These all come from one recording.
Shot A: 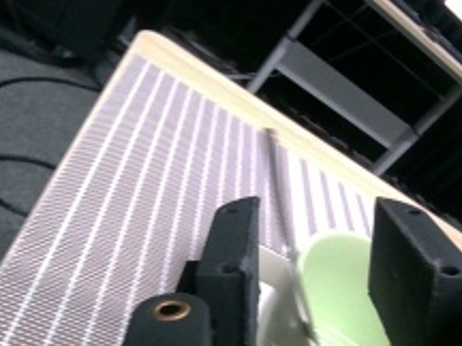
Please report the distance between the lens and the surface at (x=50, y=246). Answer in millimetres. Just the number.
206
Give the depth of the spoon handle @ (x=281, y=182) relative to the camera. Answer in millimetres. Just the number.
372
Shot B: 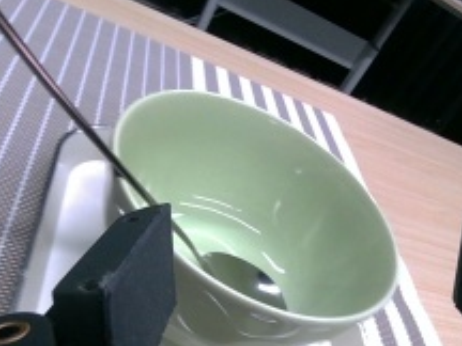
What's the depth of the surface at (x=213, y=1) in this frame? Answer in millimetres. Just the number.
1944
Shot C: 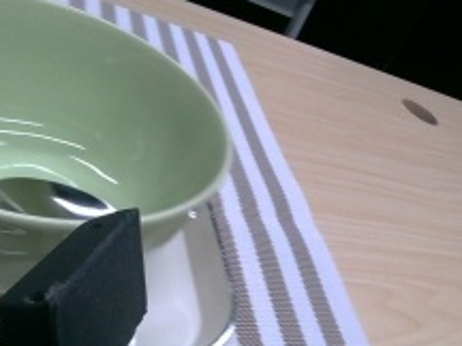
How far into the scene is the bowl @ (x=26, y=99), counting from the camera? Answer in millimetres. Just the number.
203
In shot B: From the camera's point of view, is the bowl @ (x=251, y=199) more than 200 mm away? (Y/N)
Y
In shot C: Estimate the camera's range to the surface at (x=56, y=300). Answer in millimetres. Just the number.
64
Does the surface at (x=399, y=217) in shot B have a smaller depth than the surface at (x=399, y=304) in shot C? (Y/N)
N
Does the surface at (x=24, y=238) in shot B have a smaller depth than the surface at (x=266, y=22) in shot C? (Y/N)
Y
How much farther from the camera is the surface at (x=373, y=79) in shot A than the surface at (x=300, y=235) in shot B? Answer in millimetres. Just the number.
1991
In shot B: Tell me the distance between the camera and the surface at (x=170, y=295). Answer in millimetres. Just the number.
95
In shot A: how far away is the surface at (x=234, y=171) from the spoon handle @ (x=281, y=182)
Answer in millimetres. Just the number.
49
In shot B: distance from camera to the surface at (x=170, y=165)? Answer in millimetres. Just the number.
216
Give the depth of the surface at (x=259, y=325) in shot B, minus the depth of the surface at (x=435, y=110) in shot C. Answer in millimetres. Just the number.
-420
